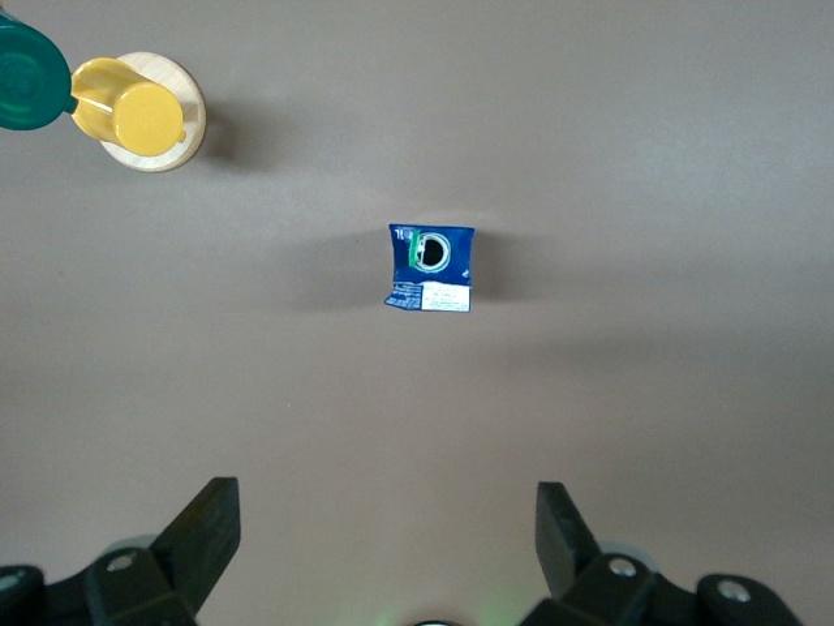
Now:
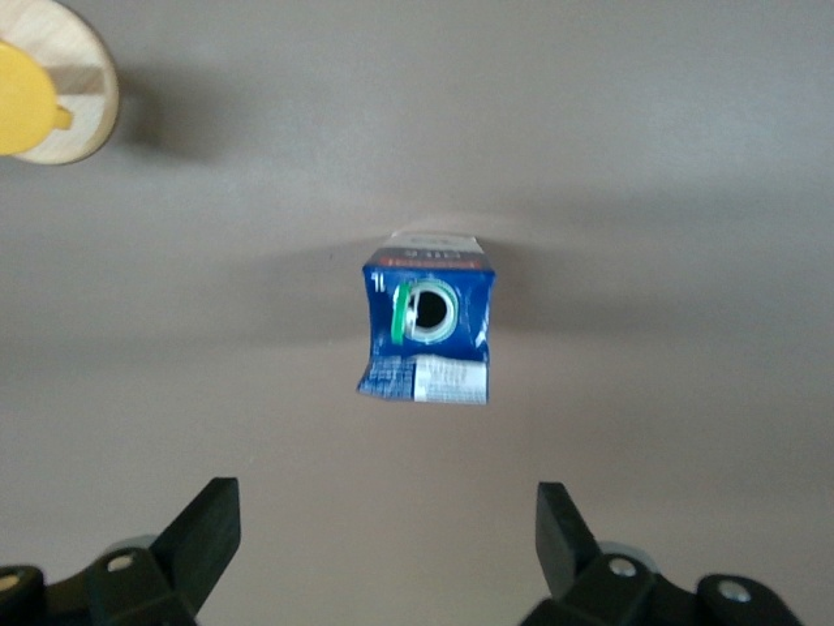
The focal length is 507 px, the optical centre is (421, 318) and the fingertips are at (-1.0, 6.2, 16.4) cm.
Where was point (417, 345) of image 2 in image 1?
[424, 274]
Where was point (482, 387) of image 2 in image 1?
[466, 303]
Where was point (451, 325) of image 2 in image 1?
[446, 262]
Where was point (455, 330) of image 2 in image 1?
[449, 265]
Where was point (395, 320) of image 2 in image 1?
[410, 257]
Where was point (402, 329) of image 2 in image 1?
[414, 262]
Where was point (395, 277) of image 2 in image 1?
[410, 229]
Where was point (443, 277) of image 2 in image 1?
[441, 231]
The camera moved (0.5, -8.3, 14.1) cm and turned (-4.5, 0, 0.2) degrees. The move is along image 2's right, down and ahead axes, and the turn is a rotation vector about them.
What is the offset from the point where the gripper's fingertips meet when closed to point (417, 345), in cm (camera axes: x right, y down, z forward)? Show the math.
Match in image 1: (424, 274)
Lens distortion: small
With the camera's turn undone = (424, 274) rotated by (4.5, 0, -0.2) degrees = (424, 234)
Disparity in y = 234 - 345 = -111 px
Pixels from centre = 234 - 318 = -84 px
Depth = (focal length * move down - pixels from centre * move ahead) / disparity = (507 * (-8.3) - (-84) * 14.1) / (-111) = (-4208.1 - (-1184.4)) / (-111) = -3023.7 / (-111) = 27.2 cm
Right of the camera = (x - centre x) * depth / focal length = (417 - 421) * 27.2 / 507 = -0.2 cm
Down from the camera = (y - centre y) * depth / focal length = (345 - 318) * 27.2 / 507 = 1.4 cm
Offset = (right, down, depth) - fingertips = (-0.2, 1.4, 27.2) - (-1.0, 6.2, 16.4) = (0.8, -4.8, 10.8) cm
Between the fingers? no
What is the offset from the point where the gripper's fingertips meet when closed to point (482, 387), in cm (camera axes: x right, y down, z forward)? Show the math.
Match in image 1: (466, 303)
Lens distortion: small
With the camera's turn undone = (466, 303) rotated by (4.5, 0, -0.2) degrees = (466, 263)
Disparity in y = 263 - 387 = -124 px
Pixels from centre = 263 - 318 = -55 px
Depth = (focal length * move down - pixels from centre * move ahead) / disparity = (507 * (-8.3) - (-55) * 14.1) / (-124) = (-4208.1 - (-775.5)) / (-124) = -3432.6 / (-124) = 27.7 cm
Right of the camera = (x - centre x) * depth / focal length = (482 - 421) * 27.7 / 507 = 3.3 cm
Down from the camera = (y - centre y) * depth / focal length = (387 - 318) * 27.7 / 507 = 3.8 cm
Offset = (right, down, depth) - fingertips = (3.3, 3.8, 27.7) - (-1.0, 6.2, 16.4) = (4.3, -2.4, 11.3) cm
Between the fingers? no
